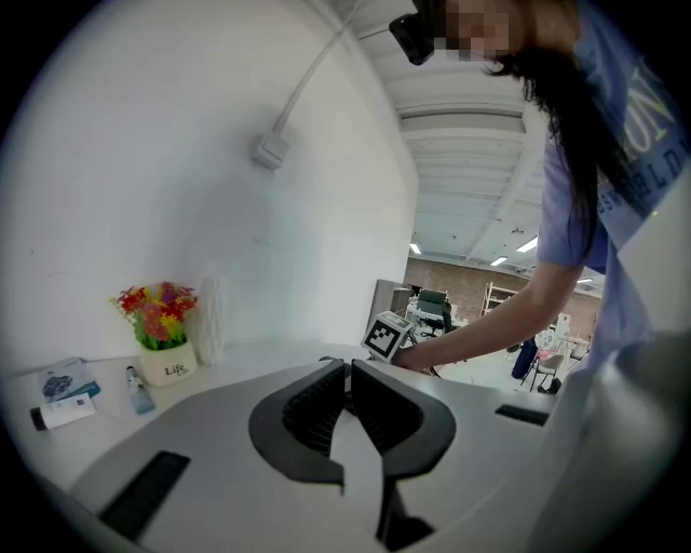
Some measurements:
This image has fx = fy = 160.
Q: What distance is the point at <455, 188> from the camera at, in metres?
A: 1.984 metres.
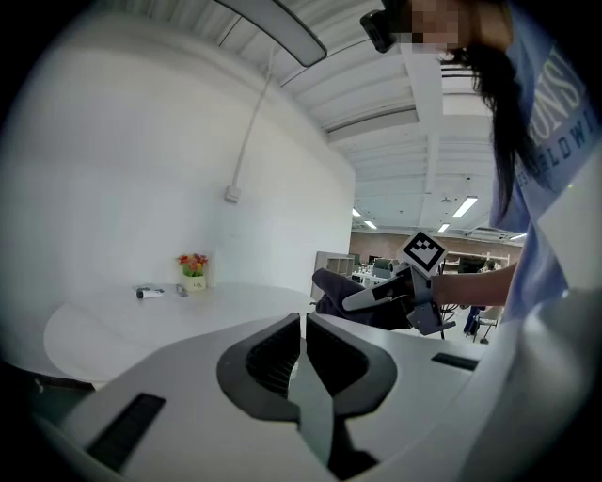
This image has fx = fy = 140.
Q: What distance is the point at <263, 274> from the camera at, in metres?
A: 1.093 metres.
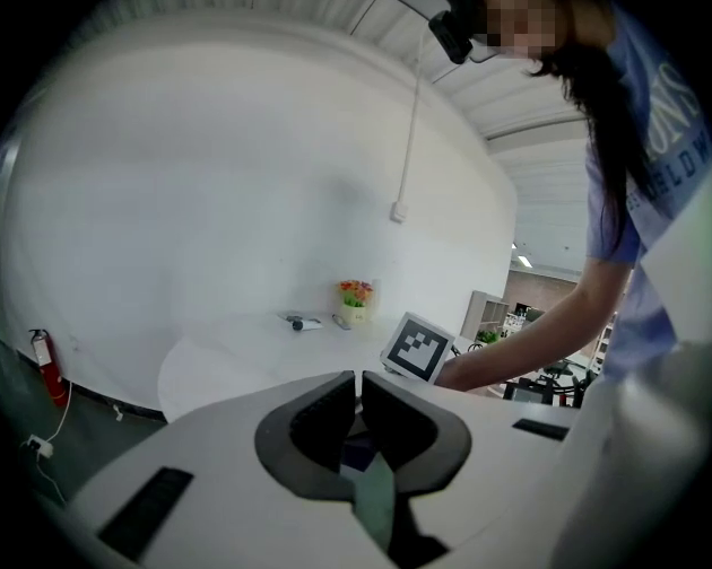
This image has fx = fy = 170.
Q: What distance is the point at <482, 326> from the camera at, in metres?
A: 1.380 metres.
